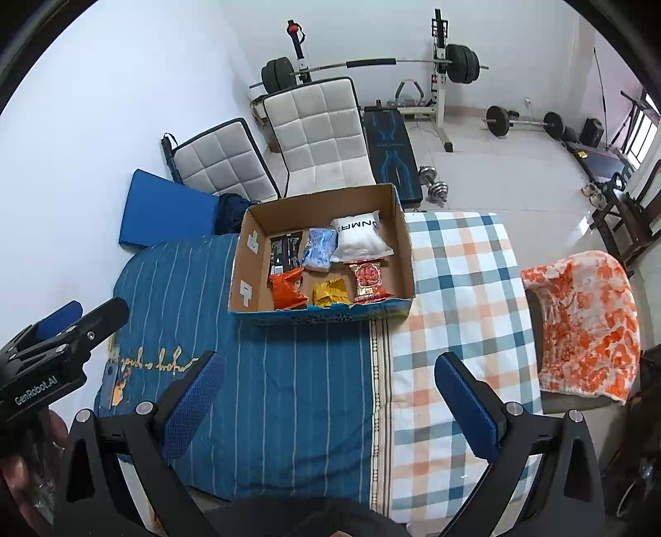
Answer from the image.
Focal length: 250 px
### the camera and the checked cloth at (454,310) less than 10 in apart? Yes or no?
No

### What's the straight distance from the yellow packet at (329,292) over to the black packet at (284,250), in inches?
6.6 in

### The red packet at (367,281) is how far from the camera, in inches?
Somewhere near 19.6 in.

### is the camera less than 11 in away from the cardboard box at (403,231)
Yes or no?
No

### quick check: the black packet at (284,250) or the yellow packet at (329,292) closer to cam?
The yellow packet, I think.

